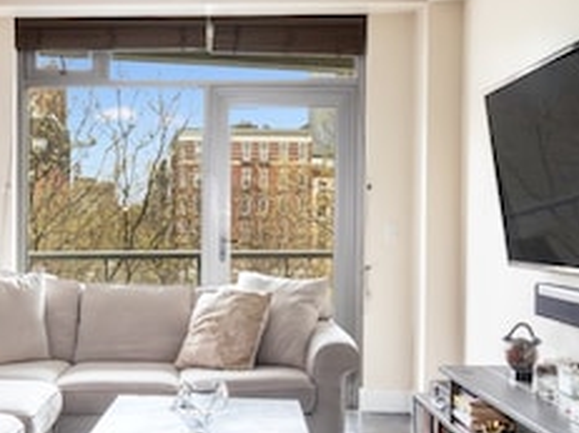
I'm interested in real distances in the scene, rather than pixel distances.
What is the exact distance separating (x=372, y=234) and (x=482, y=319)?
993 mm

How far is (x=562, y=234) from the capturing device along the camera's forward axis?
9.25 ft

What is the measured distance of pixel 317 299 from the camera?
391 centimetres

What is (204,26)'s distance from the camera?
4778 mm

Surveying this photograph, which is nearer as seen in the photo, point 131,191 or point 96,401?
point 96,401

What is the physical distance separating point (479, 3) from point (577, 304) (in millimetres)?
1959

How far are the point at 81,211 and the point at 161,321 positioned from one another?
1.32 m

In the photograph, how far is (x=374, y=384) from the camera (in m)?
4.77

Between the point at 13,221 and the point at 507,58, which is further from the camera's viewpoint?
the point at 13,221

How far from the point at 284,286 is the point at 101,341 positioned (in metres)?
1.00

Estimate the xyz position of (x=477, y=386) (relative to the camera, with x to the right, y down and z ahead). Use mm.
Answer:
(685, 639, 2899)

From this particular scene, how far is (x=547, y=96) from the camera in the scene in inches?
109

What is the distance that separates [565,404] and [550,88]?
106 centimetres

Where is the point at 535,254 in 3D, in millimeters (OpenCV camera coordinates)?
(947, 151, 3094)

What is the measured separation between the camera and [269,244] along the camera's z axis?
196 inches

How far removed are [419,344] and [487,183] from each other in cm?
110

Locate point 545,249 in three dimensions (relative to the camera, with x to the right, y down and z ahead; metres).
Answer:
(0.95, 0.13, 2.99)

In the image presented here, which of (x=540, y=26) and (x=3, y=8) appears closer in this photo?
(x=540, y=26)

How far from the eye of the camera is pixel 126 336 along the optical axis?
386cm

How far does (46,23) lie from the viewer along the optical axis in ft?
15.5

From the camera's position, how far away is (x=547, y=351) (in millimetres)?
3265
